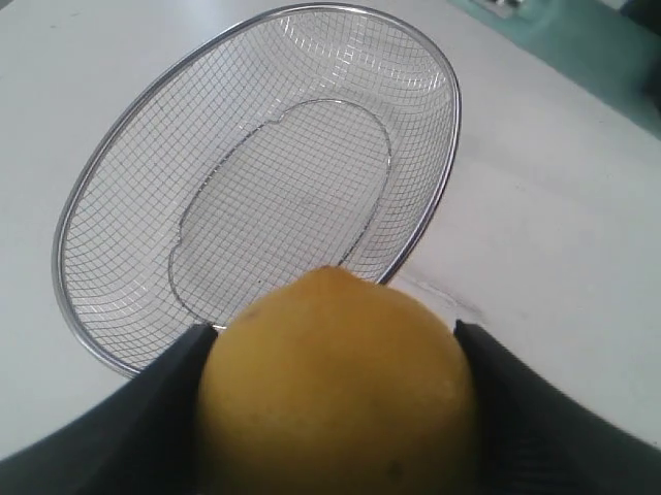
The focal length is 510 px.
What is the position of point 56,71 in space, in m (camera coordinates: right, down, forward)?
(-0.241, -0.135, 0.451)

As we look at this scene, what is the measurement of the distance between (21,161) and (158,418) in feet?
1.31

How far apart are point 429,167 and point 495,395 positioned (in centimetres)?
26.9

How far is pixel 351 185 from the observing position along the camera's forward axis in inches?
15.06

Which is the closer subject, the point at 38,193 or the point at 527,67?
the point at 38,193

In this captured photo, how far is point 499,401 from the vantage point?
3.48 inches

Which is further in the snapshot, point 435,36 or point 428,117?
point 435,36

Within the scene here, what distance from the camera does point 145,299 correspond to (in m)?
0.33

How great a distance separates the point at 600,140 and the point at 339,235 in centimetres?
22.0

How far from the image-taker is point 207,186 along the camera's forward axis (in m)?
0.38

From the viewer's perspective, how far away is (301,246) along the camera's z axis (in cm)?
35.9

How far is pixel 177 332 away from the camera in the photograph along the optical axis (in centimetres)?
32.6

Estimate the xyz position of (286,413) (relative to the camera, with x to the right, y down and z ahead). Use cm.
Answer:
(-0.7, 3.0, 8.2)

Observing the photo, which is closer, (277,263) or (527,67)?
(277,263)

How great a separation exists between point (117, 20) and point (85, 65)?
61 mm

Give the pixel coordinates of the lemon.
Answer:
(336, 387)

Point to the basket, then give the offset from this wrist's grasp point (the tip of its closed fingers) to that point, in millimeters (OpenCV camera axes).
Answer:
(103,186), offset (-149, -57, 215)

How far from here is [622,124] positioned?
407 millimetres

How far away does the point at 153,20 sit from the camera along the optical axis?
48.0cm
